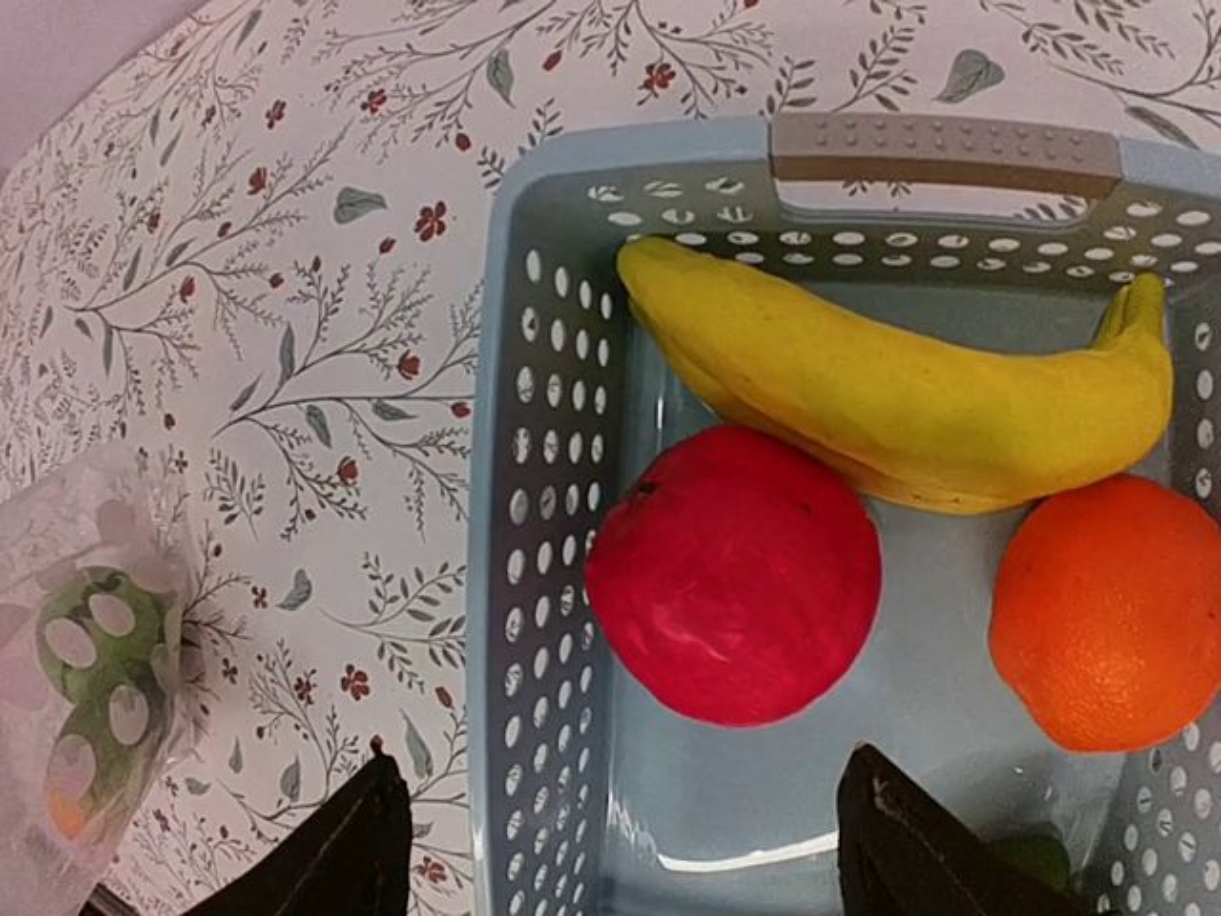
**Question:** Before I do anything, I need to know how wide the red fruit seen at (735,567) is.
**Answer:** 6.8 centimeters

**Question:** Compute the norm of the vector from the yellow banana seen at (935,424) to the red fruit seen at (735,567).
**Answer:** 5.4 centimeters

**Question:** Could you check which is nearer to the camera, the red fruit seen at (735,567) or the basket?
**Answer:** The red fruit

